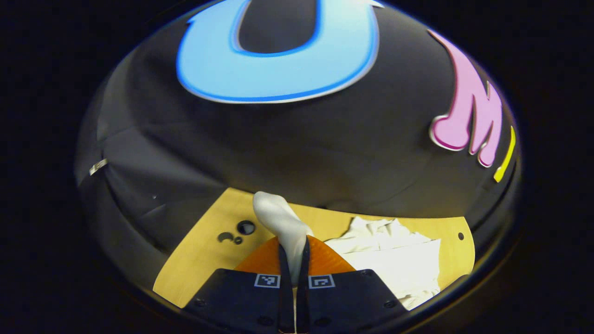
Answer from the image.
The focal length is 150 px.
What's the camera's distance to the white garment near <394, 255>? 26.5 centimetres
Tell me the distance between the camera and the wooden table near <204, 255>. 25.3 centimetres
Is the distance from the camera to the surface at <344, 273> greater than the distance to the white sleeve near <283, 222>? no
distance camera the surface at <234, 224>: 35.7 centimetres
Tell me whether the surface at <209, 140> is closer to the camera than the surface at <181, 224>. yes
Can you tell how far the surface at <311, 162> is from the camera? 26.1 centimetres
